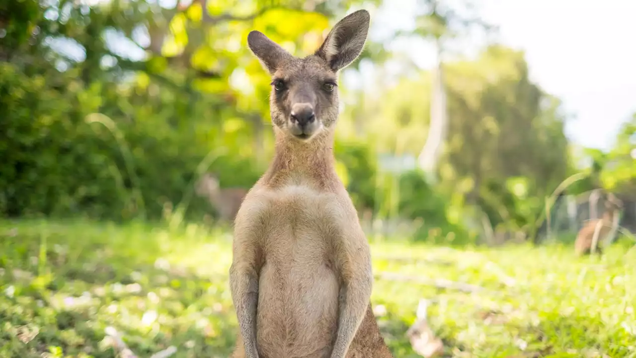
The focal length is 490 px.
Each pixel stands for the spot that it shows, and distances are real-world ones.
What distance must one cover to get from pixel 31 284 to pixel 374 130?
744 inches

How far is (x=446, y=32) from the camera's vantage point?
1680 cm

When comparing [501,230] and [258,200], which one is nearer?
[258,200]

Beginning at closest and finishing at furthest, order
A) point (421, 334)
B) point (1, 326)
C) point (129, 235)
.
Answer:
point (1, 326)
point (421, 334)
point (129, 235)

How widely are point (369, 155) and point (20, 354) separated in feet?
35.9

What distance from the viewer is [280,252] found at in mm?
2117

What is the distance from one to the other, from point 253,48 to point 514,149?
21.4 meters

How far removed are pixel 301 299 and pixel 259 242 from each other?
30 centimetres

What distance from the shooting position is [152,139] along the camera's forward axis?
965 centimetres

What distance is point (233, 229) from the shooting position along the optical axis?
2189 millimetres

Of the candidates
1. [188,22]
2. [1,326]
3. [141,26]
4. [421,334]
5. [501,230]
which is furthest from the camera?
[501,230]

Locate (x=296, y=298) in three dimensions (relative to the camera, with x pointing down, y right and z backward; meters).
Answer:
(0.51, -0.09, -2.10)

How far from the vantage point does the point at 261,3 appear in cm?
1126

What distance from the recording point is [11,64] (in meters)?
5.60

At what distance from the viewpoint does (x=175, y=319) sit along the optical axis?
380 centimetres

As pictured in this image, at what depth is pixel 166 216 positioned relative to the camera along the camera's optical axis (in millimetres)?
8734

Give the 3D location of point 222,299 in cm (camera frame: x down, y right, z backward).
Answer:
(107, -85, -441)

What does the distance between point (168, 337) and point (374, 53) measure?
9297 millimetres

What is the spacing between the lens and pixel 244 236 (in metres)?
2.11

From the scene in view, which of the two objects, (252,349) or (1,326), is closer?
(252,349)

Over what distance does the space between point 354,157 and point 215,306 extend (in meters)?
8.89

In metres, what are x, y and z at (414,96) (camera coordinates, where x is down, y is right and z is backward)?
(-3.77, 4.42, -22.58)
